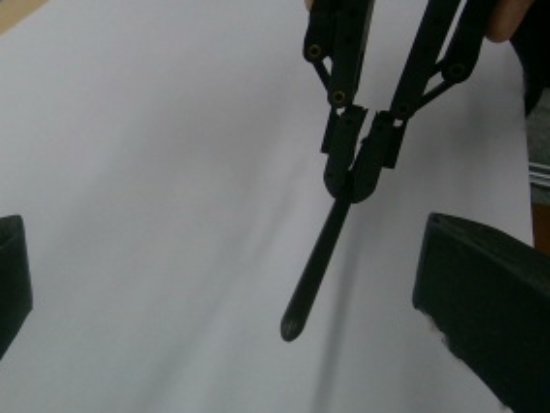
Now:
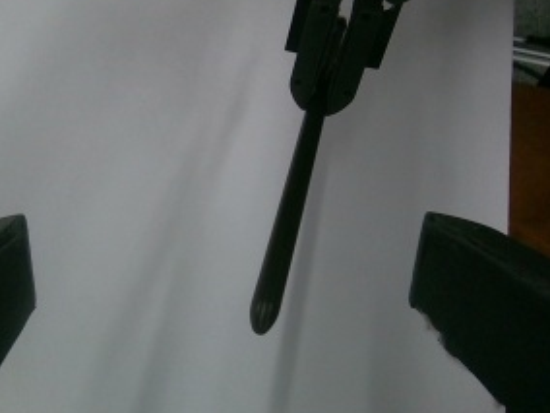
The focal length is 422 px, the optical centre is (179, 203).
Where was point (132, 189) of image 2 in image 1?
[185, 274]
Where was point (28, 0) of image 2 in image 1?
[111, 121]
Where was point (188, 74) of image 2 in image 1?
[238, 183]
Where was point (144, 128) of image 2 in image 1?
[198, 225]
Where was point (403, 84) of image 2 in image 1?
[429, 200]
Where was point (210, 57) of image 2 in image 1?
[257, 170]
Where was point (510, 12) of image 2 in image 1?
[524, 146]
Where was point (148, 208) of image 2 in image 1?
[198, 292]
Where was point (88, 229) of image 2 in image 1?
[145, 306]
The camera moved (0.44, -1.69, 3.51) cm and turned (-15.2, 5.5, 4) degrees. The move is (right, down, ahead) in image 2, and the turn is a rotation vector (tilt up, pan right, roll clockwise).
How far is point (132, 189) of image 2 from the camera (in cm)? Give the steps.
Match in image 1: (185, 274)
Lens distortion: small
Without the rotation = (185, 274) rotated by (15.2, -5.5, -4) degrees = (145, 162)
Parallax in y = 162 - 189 = -27 px
Pixels from centre = 162 - 203 = -41 px
Depth = (focal length * move down - pixels from centre * move ahead) / parallax = (422 * (-1.69) - (-41) * 3.51) / (-27) = (-713.18 - (-143.91)) / (-27) = -569.27 / (-27) = 21.1 cm
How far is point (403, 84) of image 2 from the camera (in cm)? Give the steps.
Match in image 1: (429, 200)
Lens distortion: small
Without the rotation = (429, 200) rotated by (15.2, -5.5, -4) degrees = (381, 72)
Parallax in x = 381 - 403 = -22 px
Pixels from centre = 381 - 179 = 202 px
Depth = (focal length * move right - pixels from centre * move ahead) / parallax = (422 * 0.44 - 202 * 3.51) / (-22) = (185.68 - 709.02) / (-22) = -523.34 / (-22) = 23.8 cm
